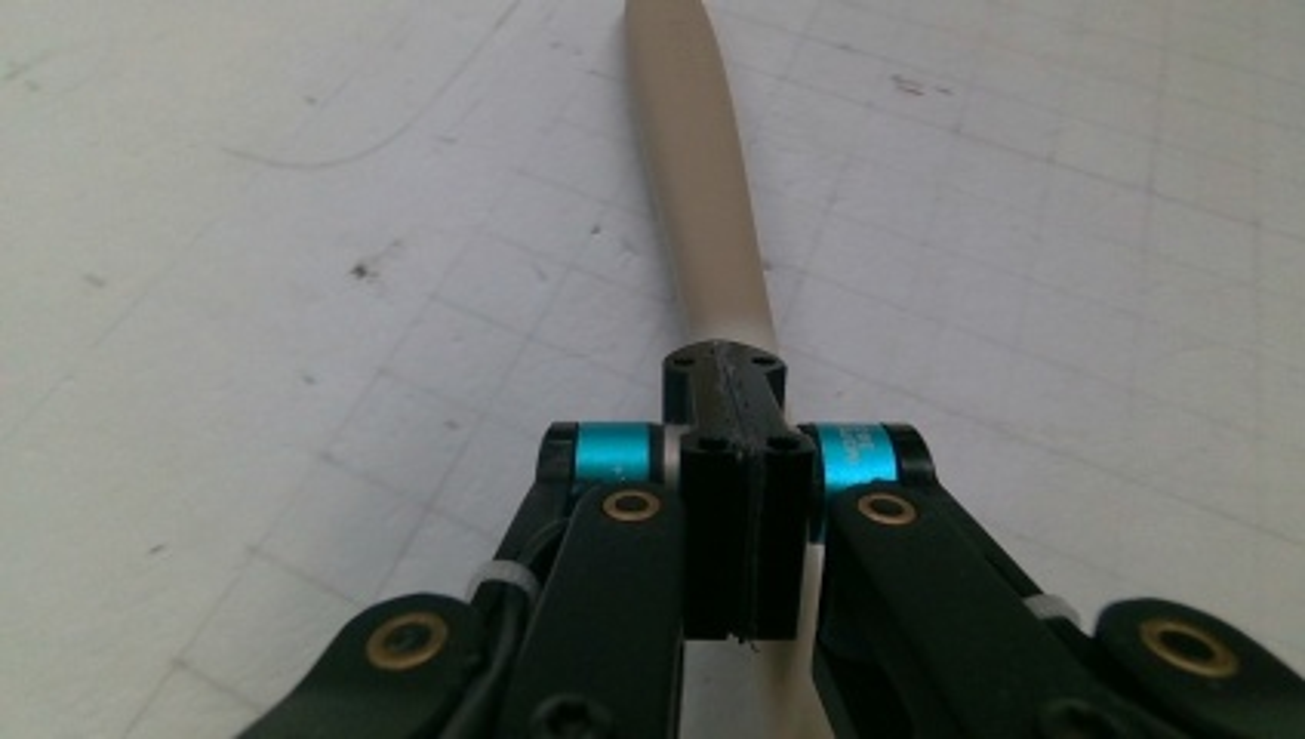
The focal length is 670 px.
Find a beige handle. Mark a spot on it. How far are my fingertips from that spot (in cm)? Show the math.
Where the fingertips would meet: pixel (709, 413), depth ≈ 11.4 cm
Beige handle: pixel (678, 69), depth ≈ 16.5 cm
Forward = object depth - fingertip depth = 16.5 - 11.4 = 5.1 cm
Right of the fingertips ≈ -0.3 cm
Down from the fingertips ≈ -8.2 cm
Total distance = sqrt(forward^2 + right^2 + down^2) = sqrt(5.1^2 + (-0.3)^2 + (-8.2)^2) = 9.7 cm
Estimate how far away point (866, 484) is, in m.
0.071
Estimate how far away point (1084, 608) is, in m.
0.117
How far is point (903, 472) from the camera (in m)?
0.074
